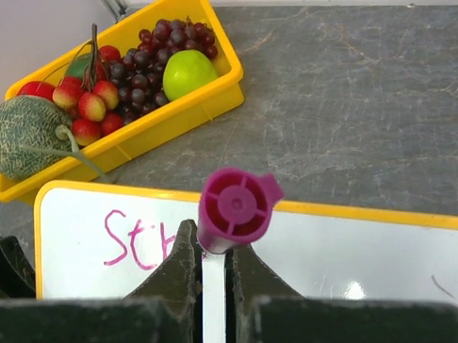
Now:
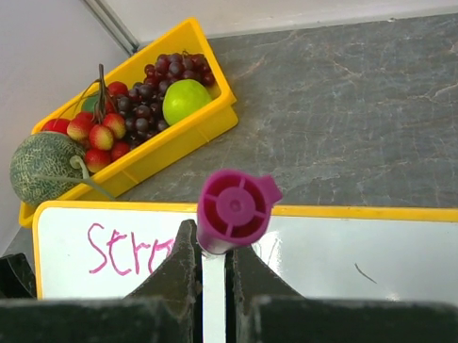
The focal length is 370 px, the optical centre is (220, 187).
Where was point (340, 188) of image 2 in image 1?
[356, 180]
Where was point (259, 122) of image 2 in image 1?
[267, 102]
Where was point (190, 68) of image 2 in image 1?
[194, 37]
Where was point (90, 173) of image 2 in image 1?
[80, 147]
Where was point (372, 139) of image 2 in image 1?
[390, 131]
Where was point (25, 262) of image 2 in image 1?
[18, 246]
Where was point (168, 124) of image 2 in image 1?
[168, 99]
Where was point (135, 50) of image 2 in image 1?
[122, 11]
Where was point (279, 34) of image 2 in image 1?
[288, 9]
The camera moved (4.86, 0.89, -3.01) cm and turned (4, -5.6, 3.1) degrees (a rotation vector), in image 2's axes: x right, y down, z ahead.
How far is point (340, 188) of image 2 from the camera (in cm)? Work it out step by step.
Same point in image 1: (356, 180)
Lens distortion: small
With the camera's turn undone = (356, 180) rotated by (-4, 5.6, -3.1) degrees = (399, 197)
Parallax in x = 399 - 340 = 59 px
Pixels from centre = 399 - 220 = 179 px
Depth = (focal length * move right - pixels from centre * move ahead) / parallax = (370 * 4.86 - 179 * (-3.01)) / 59 = (1798.2 - (-538.79)) / 59 = 2336.99 / 59 = 39.6 cm
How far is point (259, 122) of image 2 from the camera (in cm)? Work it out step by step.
Same point in image 1: (267, 102)
Lens distortion: small
With the camera's turn undone = (267, 102) rotated by (-4, 5.6, -3.1) degrees = (299, 124)
Parallax in x = 299 - 259 = 40 px
Pixels from centre = 299 - 220 = 79 px
Depth = (focal length * move right - pixels from centre * move ahead) / parallax = (370 * 4.86 - 79 * (-3.01)) / 40 = (1798.2 - (-237.79)) / 40 = 2035.99 / 40 = 50.9 cm
